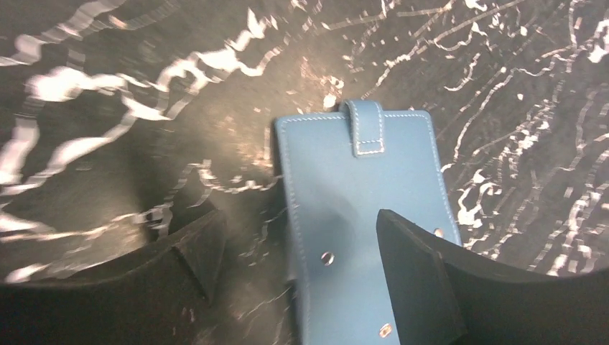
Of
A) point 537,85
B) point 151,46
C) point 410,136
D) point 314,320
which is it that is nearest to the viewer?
point 151,46

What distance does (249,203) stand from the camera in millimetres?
171

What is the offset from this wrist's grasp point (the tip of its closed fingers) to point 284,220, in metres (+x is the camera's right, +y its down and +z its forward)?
(-0.004, 0.008, 0.030)

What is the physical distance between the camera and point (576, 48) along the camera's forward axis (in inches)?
10.13

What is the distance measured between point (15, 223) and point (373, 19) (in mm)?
213

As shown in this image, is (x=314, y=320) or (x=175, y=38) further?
(x=314, y=320)

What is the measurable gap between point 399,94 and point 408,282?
0.133 m

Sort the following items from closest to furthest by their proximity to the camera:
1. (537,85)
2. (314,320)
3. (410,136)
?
(314,320), (410,136), (537,85)

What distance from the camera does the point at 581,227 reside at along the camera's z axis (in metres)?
0.279

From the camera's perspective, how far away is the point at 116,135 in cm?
14.7

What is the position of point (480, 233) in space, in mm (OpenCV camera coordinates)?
(133, 44, 235)

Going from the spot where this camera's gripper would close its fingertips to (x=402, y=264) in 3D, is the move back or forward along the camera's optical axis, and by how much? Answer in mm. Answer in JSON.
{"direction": "back", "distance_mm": 39}

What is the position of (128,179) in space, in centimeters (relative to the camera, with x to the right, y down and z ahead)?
(-8.6, 0.2, 15.0)

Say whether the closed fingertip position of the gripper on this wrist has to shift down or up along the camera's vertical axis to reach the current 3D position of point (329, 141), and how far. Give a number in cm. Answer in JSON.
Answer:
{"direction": "up", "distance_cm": 3.6}

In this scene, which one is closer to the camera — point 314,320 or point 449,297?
point 449,297

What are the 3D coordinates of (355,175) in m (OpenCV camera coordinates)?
(0.029, 0.000, 0.180)

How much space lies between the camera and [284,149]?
6.57 inches

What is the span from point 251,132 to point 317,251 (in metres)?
0.074

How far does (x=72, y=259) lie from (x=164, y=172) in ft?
0.189

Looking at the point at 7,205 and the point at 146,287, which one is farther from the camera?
the point at 7,205

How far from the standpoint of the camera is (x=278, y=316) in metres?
0.183

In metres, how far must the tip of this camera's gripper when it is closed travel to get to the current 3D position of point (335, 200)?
0.036

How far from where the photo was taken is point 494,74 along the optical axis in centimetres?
22.7

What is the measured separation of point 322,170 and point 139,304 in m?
0.117

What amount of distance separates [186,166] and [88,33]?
0.073 metres

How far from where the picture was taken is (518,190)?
0.246 meters

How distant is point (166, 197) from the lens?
0.156 meters
